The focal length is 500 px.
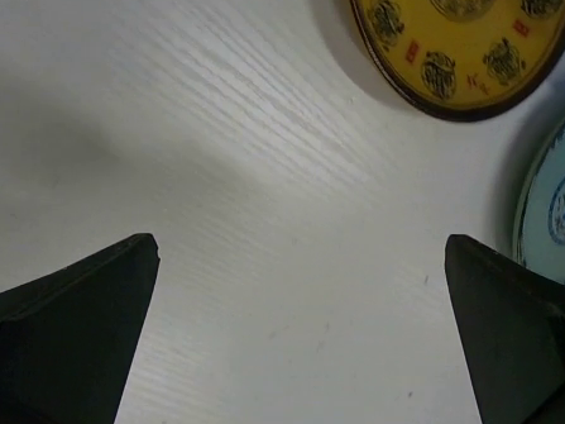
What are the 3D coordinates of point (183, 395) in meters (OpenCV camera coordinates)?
(-0.042, 0.078, 0.218)

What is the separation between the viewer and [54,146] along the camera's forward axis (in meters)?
0.168

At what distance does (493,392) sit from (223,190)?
12.3 cm

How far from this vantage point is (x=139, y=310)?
142 millimetres

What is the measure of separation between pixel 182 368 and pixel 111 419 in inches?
3.52

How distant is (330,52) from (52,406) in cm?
15.9

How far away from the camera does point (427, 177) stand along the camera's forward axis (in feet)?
0.802

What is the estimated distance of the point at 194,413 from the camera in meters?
0.222

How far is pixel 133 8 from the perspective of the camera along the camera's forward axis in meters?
0.166

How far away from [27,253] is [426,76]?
17.4 centimetres

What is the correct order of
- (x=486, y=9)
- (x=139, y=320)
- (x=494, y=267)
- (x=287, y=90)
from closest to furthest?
(x=494, y=267)
(x=139, y=320)
(x=287, y=90)
(x=486, y=9)

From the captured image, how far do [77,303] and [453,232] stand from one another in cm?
20.8

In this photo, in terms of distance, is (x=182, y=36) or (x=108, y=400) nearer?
(x=108, y=400)

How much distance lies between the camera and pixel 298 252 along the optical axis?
0.223 m

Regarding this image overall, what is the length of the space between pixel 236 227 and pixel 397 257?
0.299 feet

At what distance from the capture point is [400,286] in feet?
0.843

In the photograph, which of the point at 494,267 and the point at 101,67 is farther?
the point at 101,67

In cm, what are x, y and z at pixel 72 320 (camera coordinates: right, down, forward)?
(-4.2, 2.2, 10.5)

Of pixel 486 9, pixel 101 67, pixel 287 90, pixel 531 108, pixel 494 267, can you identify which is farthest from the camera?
pixel 531 108

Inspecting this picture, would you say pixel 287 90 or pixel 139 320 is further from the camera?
pixel 287 90

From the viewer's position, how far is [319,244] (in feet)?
0.742

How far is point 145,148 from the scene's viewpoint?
181mm

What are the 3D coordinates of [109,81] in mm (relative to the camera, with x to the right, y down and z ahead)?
(-58, -44, 169)
